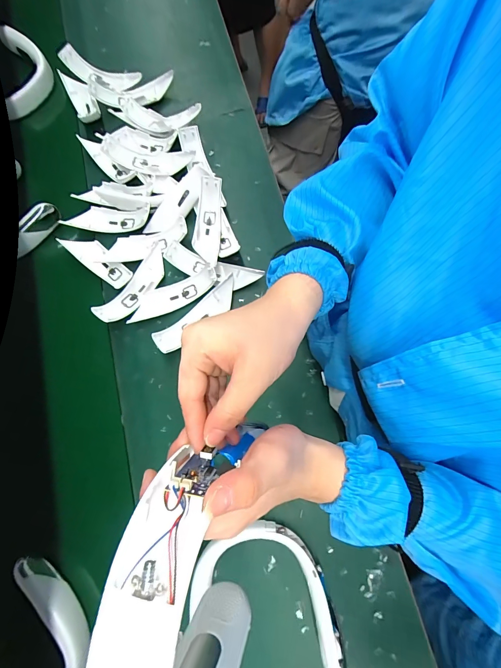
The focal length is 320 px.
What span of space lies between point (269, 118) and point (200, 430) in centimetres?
86.4

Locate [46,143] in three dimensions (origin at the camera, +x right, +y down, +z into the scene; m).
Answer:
(-0.485, -0.455, 0.751)

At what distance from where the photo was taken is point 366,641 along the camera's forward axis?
18.16 inches

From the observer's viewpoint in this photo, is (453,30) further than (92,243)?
No

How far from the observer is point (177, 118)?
0.653m

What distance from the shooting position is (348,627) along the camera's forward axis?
1.513 feet

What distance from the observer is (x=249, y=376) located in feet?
0.675

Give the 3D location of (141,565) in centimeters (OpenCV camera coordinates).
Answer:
(-5.6, 11.9, 16.3)

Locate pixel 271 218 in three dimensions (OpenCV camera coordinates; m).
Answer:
(0.041, -0.230, 0.625)

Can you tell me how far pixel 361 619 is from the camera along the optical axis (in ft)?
1.536

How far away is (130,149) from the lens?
658mm

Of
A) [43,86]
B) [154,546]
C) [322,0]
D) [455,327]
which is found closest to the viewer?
[154,546]

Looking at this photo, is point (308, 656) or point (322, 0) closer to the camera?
point (308, 656)

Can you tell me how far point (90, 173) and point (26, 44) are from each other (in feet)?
1.198

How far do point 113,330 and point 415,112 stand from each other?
540 millimetres

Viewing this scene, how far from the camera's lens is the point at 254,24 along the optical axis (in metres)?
1.303

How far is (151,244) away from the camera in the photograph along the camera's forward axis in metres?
0.625

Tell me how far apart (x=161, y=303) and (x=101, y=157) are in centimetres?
35.2

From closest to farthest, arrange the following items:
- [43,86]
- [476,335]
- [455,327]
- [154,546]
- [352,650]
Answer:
[154,546], [476,335], [455,327], [352,650], [43,86]

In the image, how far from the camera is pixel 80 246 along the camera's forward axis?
0.611 m

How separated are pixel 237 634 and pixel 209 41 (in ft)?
3.479

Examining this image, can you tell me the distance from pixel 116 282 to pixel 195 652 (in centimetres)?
54.6

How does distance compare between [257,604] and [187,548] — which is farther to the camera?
[257,604]
